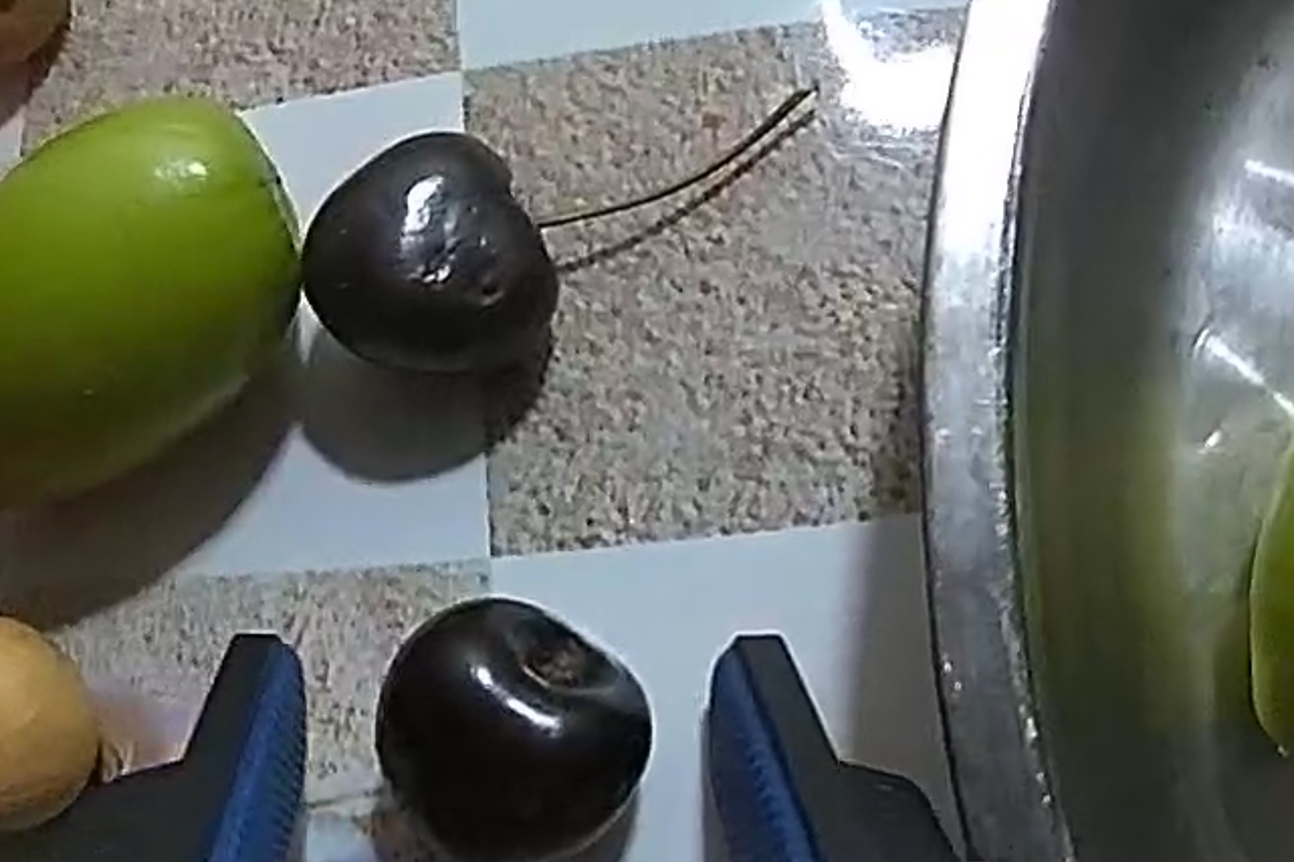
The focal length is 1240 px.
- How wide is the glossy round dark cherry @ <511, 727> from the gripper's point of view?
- 2.8 cm
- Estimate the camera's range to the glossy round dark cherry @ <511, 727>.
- 11.3 cm
